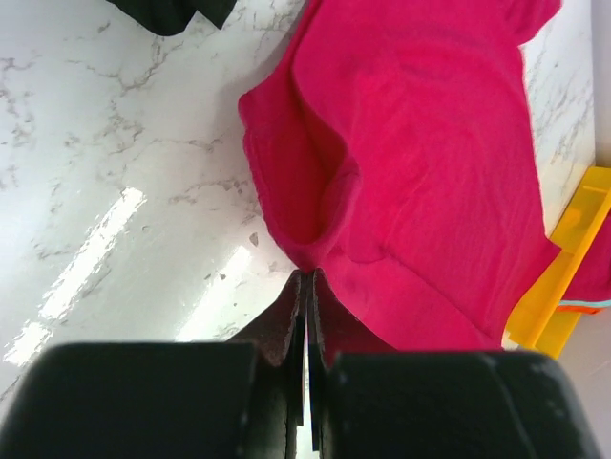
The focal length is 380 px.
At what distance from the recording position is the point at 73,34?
16.4 centimetres

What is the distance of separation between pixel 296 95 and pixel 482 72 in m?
0.217

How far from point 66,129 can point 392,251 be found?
26.6cm

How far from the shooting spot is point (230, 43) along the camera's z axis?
0.683 feet

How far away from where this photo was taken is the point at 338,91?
0.832 feet

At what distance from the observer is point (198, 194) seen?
0.745 feet

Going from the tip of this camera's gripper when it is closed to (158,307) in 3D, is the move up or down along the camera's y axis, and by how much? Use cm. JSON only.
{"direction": "down", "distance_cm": 2.9}

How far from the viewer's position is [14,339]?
0.624ft

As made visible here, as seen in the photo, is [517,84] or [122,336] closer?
[122,336]

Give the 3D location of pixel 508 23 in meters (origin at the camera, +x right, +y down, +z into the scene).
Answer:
(0.190, -0.200, 0.356)

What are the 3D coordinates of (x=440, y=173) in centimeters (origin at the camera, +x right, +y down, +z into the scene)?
(12.4, -5.5, 35.8)

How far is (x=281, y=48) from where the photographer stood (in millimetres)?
229

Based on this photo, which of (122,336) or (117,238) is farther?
(122,336)

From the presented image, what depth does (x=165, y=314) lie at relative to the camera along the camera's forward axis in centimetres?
24.0

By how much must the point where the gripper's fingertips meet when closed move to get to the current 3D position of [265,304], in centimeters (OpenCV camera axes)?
(-3.4, 3.9, 14.3)

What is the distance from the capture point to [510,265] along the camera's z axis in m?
0.524

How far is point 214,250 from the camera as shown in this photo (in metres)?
0.247

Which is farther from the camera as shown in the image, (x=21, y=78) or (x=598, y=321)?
(x=598, y=321)

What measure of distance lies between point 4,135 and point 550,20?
522mm

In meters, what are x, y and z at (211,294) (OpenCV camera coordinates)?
(-0.069, 0.043, 0.257)

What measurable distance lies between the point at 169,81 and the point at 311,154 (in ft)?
0.317

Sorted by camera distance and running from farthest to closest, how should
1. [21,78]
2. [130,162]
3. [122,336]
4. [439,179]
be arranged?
[439,179], [122,336], [130,162], [21,78]

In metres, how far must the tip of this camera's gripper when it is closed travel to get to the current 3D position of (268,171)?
0.106

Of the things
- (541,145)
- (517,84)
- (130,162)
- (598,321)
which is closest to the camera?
(130,162)

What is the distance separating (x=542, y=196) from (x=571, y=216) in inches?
5.22

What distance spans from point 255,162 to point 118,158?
0.250ft

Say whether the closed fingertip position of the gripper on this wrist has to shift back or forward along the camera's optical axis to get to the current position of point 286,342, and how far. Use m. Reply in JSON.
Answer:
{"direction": "back", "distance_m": 0.072}
